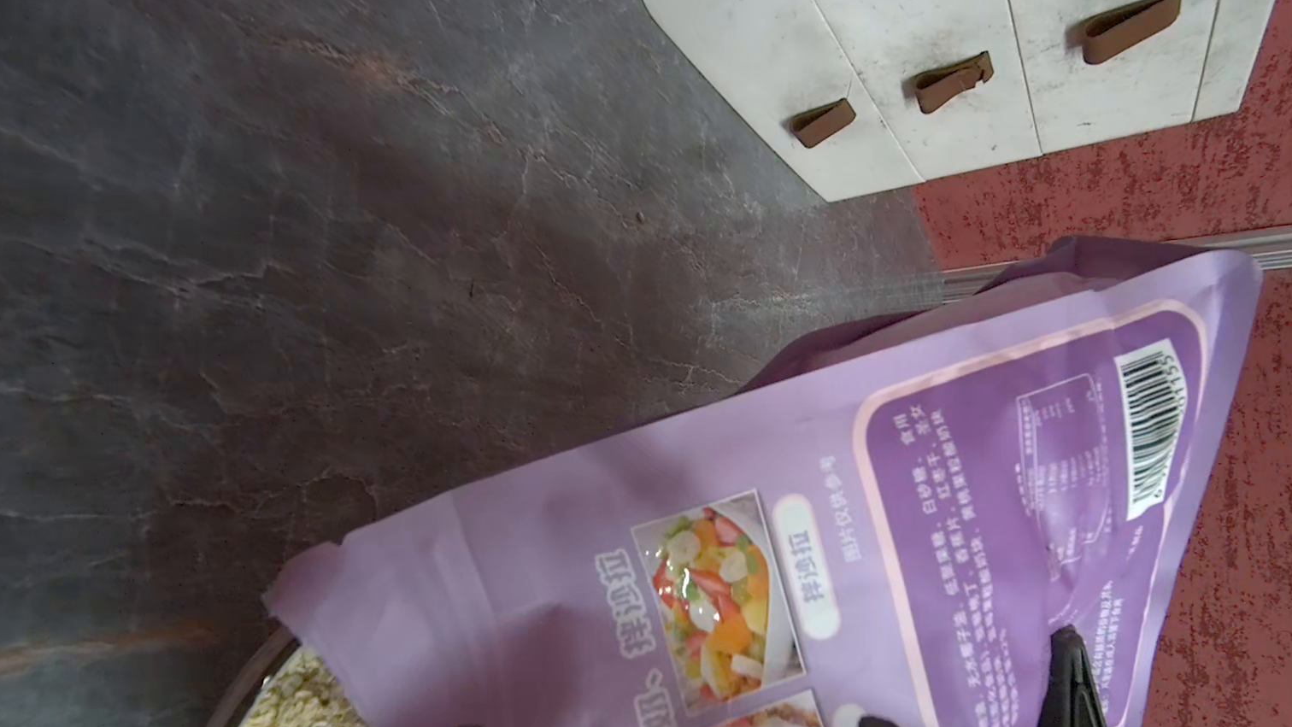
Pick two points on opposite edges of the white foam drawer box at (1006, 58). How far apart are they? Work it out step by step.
Actual span ≈ 29.0 cm
Opposite edges: (689, 58), (1254, 58)
Span in the image = 1254 − 689 = 565 px
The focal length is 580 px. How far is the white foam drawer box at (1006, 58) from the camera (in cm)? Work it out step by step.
Distance from the camera = focal length × actual span / span in the image = 580 × 29.0 / 565 = 29.8 cm
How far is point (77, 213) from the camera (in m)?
0.136
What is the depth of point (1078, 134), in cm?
36.7
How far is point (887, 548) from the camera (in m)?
0.123
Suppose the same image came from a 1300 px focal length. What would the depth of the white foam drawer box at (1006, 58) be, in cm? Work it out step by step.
Distance from the camera = focal length × actual span / span in the image = 1300 × 29.0 / 565 = 66.7 cm
